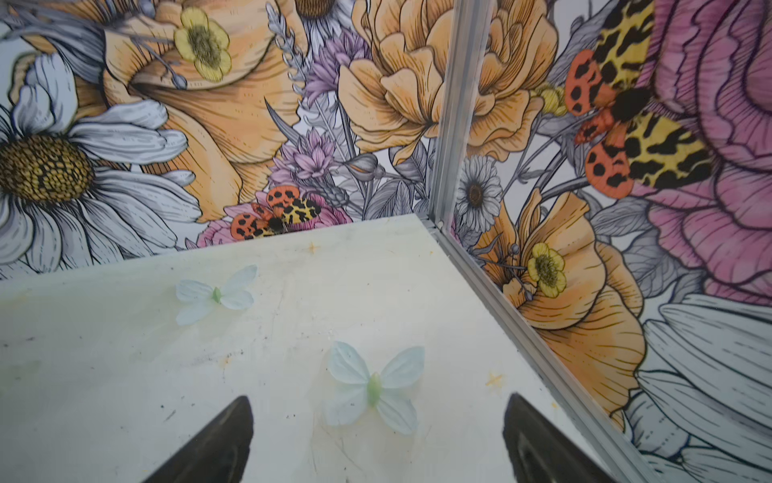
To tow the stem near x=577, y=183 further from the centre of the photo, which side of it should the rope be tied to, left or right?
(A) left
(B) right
B
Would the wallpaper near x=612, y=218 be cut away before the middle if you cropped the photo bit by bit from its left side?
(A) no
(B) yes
A
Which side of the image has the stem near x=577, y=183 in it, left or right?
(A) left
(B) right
B
